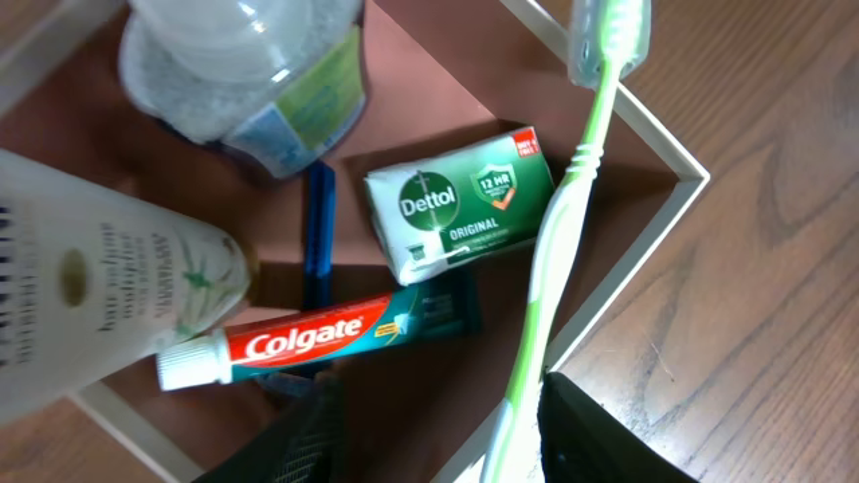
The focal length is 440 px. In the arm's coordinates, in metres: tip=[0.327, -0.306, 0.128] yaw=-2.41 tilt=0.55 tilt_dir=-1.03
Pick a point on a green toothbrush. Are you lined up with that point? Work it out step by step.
Green toothbrush: pixel (610, 35)
Spot straight below the gripper: (405, 333)
Offset right in the image: about 0.056 m
Offset up in the image: about 0.098 m
Image right, in the arm's axes = (cos(yaw), sin(yaw)) = (cos(-2.41), sin(-2.41)) = (-0.744, -0.668)
Image up, in the arm's axes = (-sin(yaw), cos(yaw)) = (0.668, -0.744)
Move = offset right * image right + offset up * image up = 0.056 * (-0.744, -0.668) + 0.098 * (0.668, -0.744) = (0.024, -0.110) m
Goal = tip + move = (0.327, -0.306) + (0.024, -0.110) = (0.351, -0.416) m
Distance to move = sqrt(0.024^2 + (-0.110)^2) = 0.113 m
Lined up (within 0.02 m)? 0.113 >= 0.02, so no
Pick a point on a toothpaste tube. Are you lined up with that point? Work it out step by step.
Toothpaste tube: pixel (424, 313)
Spot straight below the gripper: (405, 333)
Offset right in the image: about 0.009 m
Offset up in the image: about 0.009 m
Image right, in the arm's axes = (cos(yaw), sin(yaw)) = (cos(-2.41), sin(-2.41)) = (-0.744, -0.668)
Image up, in the arm's axes = (-sin(yaw), cos(yaw)) = (0.668, -0.744)
Move = offset right * image right + offset up * image up = 0.009 * (-0.744, -0.668) + 0.009 * (0.668, -0.744) = (-0.001, -0.013) m
Goal = tip + move = (0.327, -0.306) + (-0.001, -0.013) = (0.326, -0.319) m
Distance to move = sqrt((-0.001)^2 + (-0.013)^2) = 0.013 m
Lined up (within 0.02 m)? 0.013 < 0.02, so yes
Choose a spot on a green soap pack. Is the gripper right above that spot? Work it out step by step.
Green soap pack: pixel (458, 201)
Spot straight below the gripper: (405, 333)
Offset right in the image: about 0.024 m
Offset up in the image: about 0.061 m
Image right, in the arm's axes = (cos(yaw), sin(yaw)) = (cos(-2.41), sin(-2.41)) = (-0.744, -0.668)
Image up, in the arm's axes = (-sin(yaw), cos(yaw)) = (0.668, -0.744)
Move = offset right * image right + offset up * image up = 0.024 * (-0.744, -0.668) + 0.061 * (0.668, -0.744) = (0.023, -0.061) m
Goal = tip + move = (0.327, -0.306) + (0.023, -0.061) = (0.350, -0.367) m
Distance to move = sqrt(0.023^2 + (-0.061)^2) = 0.065 m
Lined up (within 0.02 m)? 0.065 >= 0.02, so no
